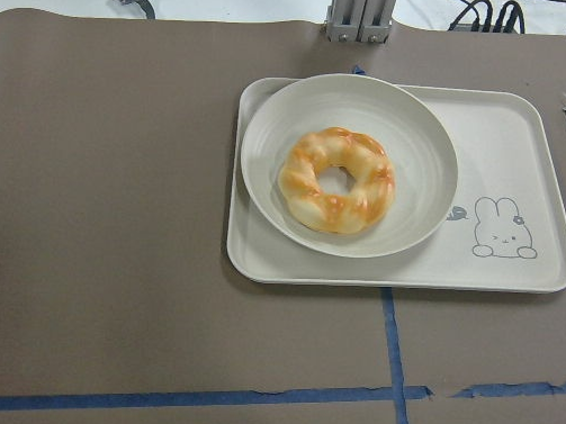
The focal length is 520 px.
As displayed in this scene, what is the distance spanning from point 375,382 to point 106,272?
0.773 ft

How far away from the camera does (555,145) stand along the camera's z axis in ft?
1.738

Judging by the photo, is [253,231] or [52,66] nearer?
[253,231]

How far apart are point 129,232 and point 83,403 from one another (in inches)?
5.60

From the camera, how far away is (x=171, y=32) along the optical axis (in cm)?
57.5

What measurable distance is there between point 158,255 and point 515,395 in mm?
313

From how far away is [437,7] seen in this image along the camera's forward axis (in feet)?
2.542

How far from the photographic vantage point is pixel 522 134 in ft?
1.742

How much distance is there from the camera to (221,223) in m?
0.465

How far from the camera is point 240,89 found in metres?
0.541

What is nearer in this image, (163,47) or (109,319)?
(109,319)

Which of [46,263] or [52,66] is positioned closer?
[46,263]

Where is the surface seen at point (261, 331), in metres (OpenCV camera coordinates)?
(-0.017, 0.096, 0.420)

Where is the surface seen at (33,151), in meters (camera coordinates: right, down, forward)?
(-0.229, -0.056, 0.491)

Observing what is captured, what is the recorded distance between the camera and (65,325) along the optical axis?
1.359 feet

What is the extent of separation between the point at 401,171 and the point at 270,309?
0.183m

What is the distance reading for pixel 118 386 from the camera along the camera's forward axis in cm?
39.4

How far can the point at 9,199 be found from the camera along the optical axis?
466 mm

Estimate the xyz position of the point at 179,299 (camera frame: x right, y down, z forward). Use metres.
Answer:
(-0.084, 0.072, 0.429)

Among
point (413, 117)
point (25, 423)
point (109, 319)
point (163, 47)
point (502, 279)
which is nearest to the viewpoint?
point (25, 423)

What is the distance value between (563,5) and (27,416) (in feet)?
2.868

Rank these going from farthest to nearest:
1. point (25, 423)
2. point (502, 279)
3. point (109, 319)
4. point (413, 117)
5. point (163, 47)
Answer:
point (163, 47) > point (413, 117) > point (502, 279) > point (109, 319) > point (25, 423)

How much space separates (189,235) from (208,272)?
39 millimetres
